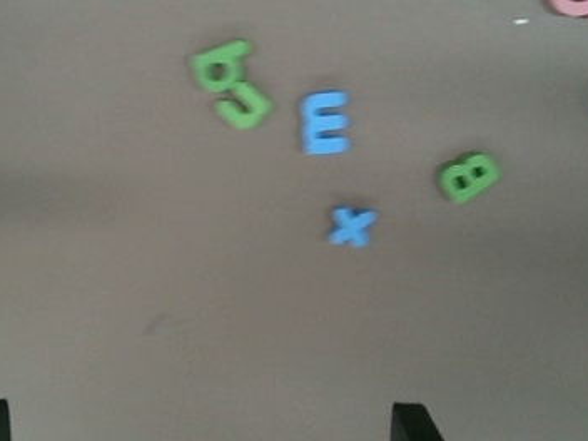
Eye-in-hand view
camera-to-spot at pixel (x=453, y=289) distance (cm)	44
the spot at pixel (x=400, y=157) distance from viewpoint (cm)	40
the spot at pixel (x=380, y=207) depth estimate (cm)	41
the spot at pixel (x=445, y=233) distance from viewpoint (cm)	43
